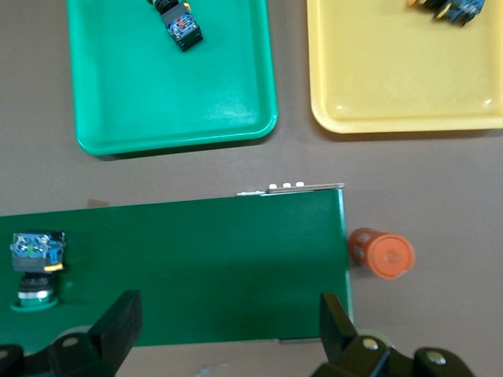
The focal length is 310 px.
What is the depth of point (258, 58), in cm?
38.3
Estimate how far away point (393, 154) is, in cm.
37.8
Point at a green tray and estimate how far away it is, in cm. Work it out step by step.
Location: (145, 94)
Endpoints: (72, 78), (272, 64)
Size in pixels = sqrt((272 - 72)^2 + (78 - 64)^2) = 200 px
True size: about 25.2 cm
Distance from the camera = focal length * true size / size in pixels = 310 * 25.2 / 200 = 39.1 cm
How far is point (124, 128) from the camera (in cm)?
39.8
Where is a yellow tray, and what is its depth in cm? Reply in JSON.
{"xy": [391, 70], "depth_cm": 38.1}
